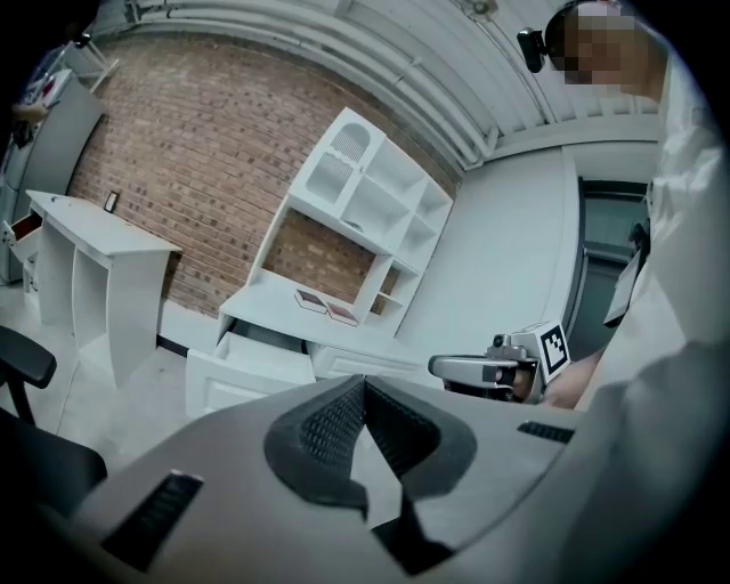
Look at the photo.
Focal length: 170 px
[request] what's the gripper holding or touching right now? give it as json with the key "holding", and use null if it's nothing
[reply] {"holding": null}
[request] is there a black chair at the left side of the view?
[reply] yes, there's part of one.
[request] Point 294,277 is how far from the open drawer at pixel 245,363? (Unit: mm) Number only.
[reply] 695
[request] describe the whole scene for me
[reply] it's a fisheye view of an indoor room with a brick wall, white furniture and exposed white pipes along the ceiling. a white hutch with shelves and a pulled-out drawer stands near the middle, with a white desk and part of a black chair to the left. on the right is a person in white with a blurred face, next to a handheld device with a black and white marker on it.
[request] Please give distance of point 413,256 from point 443,145. (Unit: mm) Number only.
[reply] 1275
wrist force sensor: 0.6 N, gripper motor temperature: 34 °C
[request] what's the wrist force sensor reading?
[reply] the wrist force sensor reads 0.6 N.
